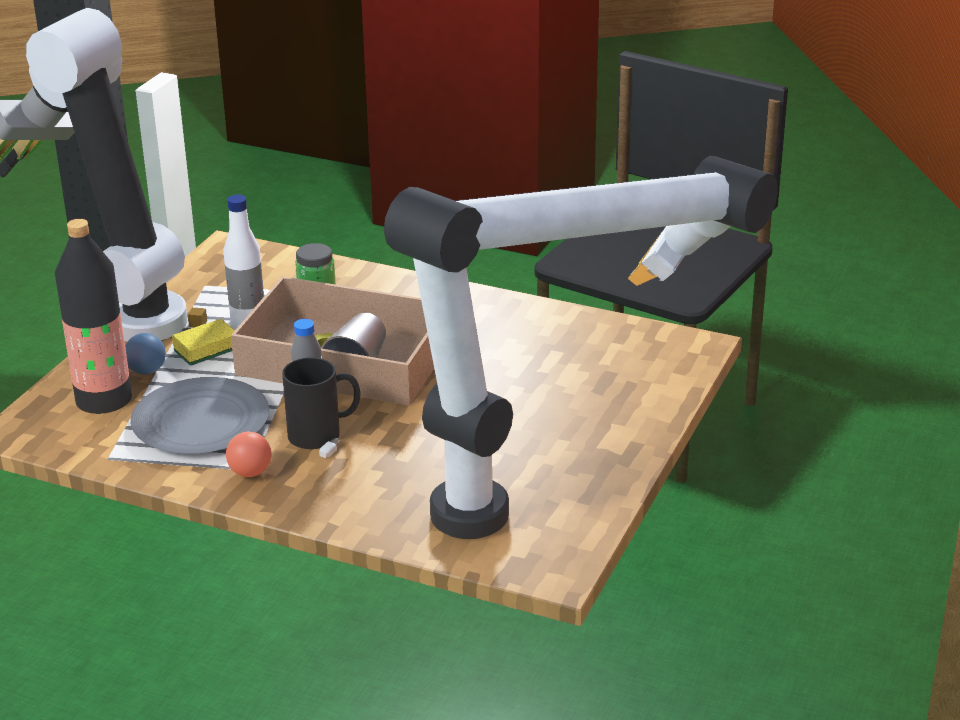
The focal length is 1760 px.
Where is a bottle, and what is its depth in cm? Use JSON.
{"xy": [92, 324], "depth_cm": 266.6}
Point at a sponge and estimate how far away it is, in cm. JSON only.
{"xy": [203, 342], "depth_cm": 286.8}
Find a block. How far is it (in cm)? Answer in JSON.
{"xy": [197, 317], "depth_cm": 295.6}
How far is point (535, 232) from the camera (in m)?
2.261
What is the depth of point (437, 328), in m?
2.285
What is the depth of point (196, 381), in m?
2.801
